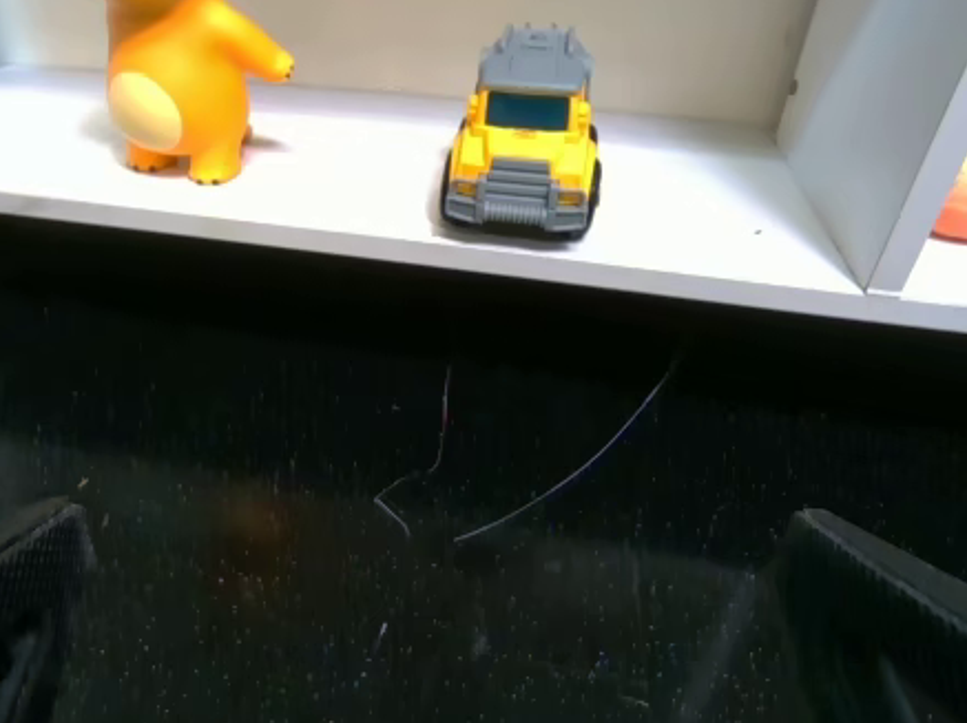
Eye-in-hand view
What's the yellow truck's width (metres)? Answer: 0.051
How far away from the viewer does the yellow truck sit (metres)? Answer: 0.269
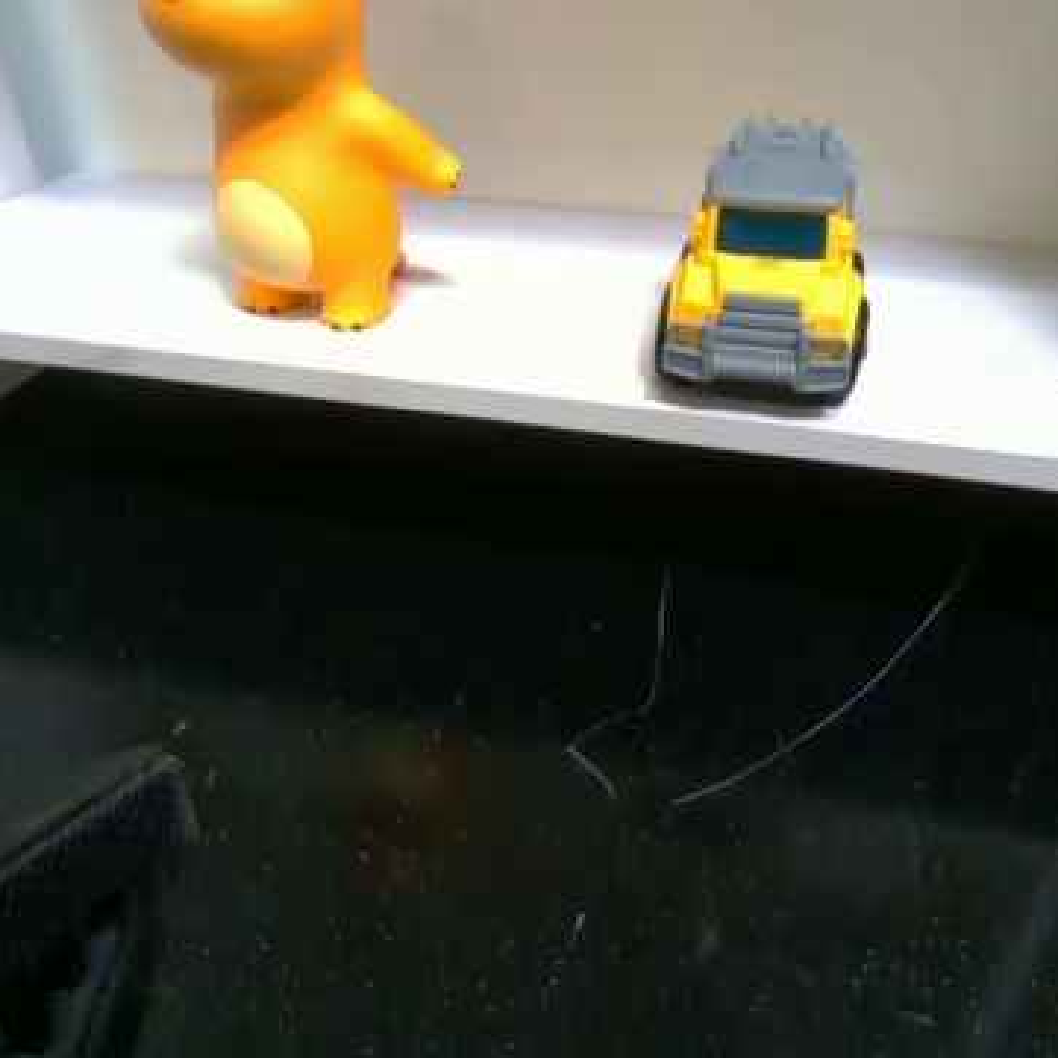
How far away from the viewer does the yellow truck sit (metres)? Answer: 0.268
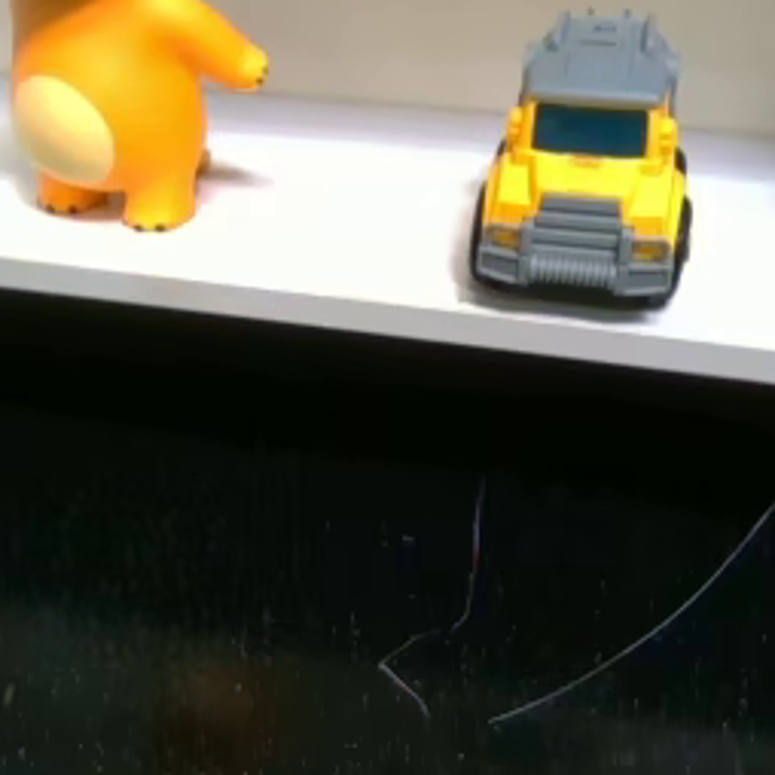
How far away from the viewer does the yellow truck sit (metres)? Answer: 0.268
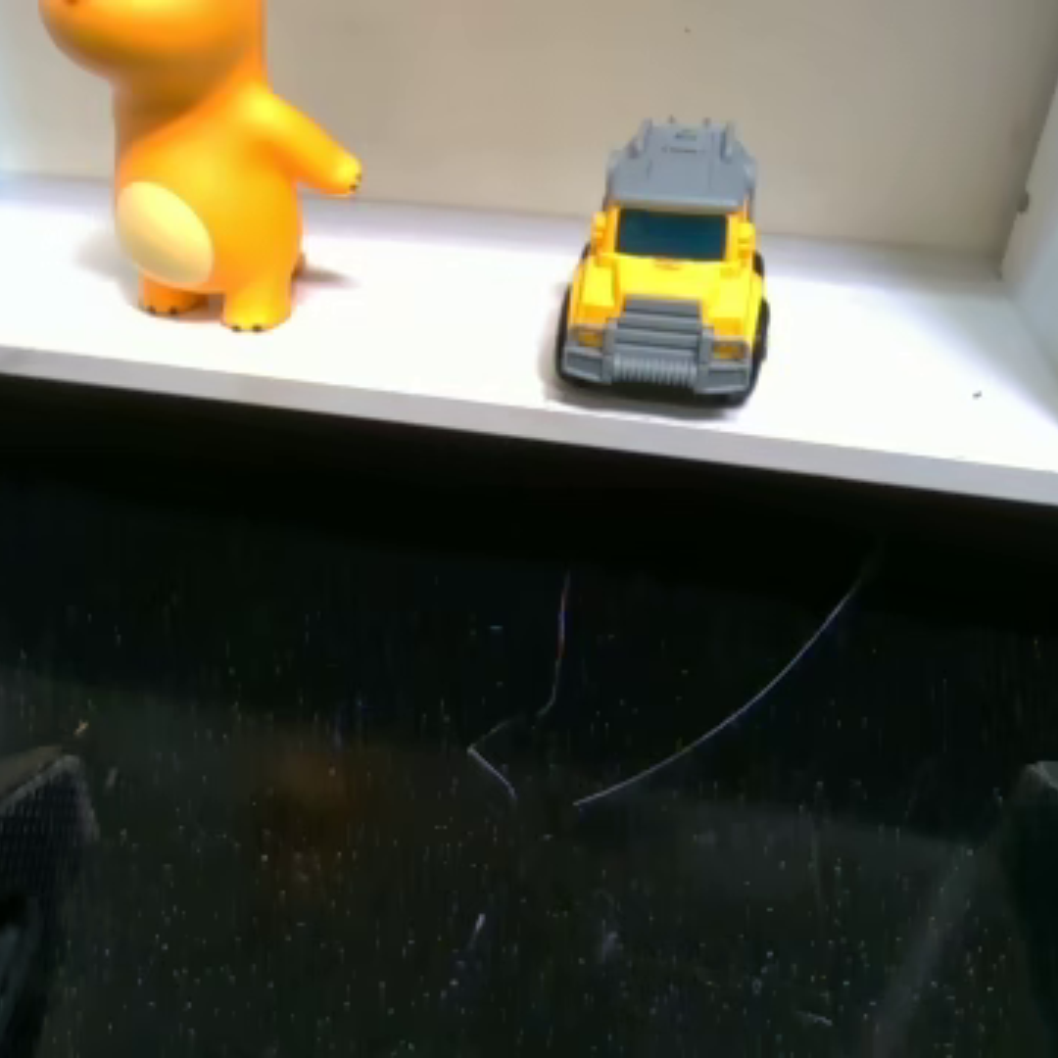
How far away from the viewer does the yellow truck sit (metres)? Answer: 0.269
